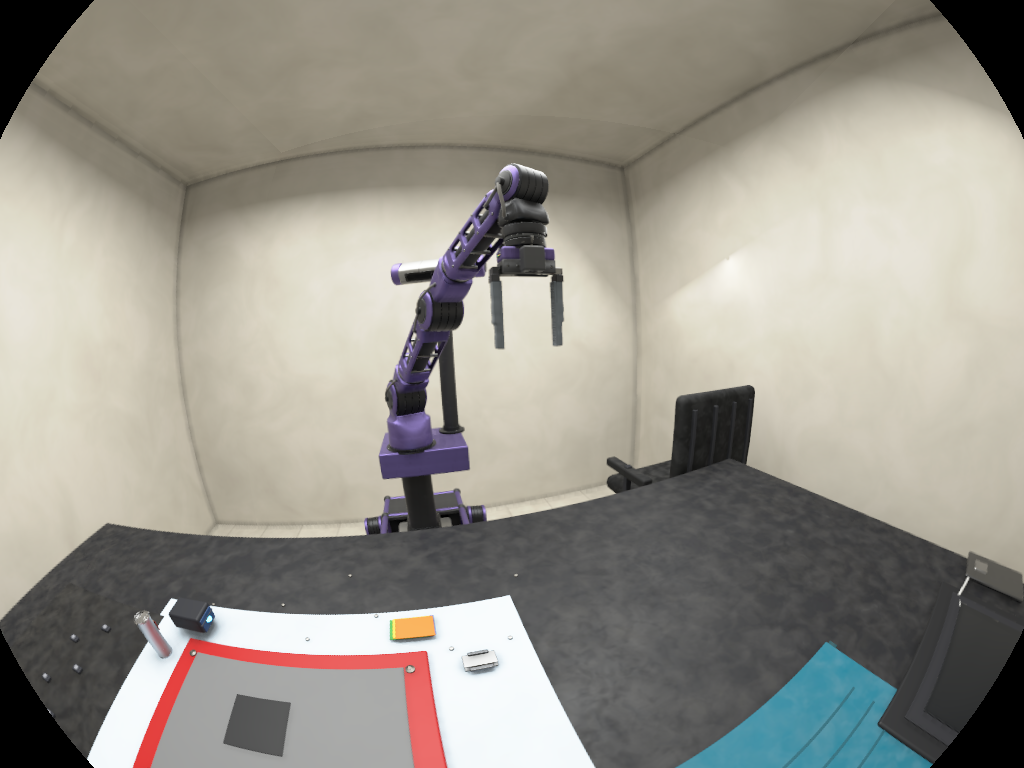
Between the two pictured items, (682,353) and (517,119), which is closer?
(517,119)

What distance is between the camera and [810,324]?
110.9 cm

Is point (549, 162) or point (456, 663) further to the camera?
point (549, 162)

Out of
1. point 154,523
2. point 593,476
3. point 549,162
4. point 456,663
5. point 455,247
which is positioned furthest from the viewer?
point 593,476

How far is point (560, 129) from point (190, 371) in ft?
9.685

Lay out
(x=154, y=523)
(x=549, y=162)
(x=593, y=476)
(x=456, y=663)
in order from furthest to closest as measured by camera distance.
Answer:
(x=593, y=476) → (x=549, y=162) → (x=154, y=523) → (x=456, y=663)

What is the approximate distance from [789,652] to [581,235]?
8.065 feet

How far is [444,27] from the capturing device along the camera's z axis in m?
0.825

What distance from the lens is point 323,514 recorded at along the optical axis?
2018 millimetres

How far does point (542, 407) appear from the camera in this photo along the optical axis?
7.696ft

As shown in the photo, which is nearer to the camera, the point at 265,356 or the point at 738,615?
the point at 738,615

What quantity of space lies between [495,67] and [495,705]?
6.937 ft

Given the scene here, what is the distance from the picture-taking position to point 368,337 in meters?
1.966

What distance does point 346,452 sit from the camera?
6.620ft

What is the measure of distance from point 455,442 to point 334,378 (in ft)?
4.313

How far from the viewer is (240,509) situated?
1826 millimetres

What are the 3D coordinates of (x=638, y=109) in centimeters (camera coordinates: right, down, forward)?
(73.3, -159.0, 143.8)

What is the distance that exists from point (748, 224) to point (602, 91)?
104.4cm

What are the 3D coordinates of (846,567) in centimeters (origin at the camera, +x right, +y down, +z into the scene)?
(74.3, 40.7, 41.5)

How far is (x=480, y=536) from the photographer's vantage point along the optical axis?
0.798 metres

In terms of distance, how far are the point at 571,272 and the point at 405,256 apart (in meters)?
1.119

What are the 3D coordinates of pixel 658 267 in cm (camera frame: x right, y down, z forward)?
(101.4, -80.6, 212.7)

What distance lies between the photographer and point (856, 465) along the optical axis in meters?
0.889
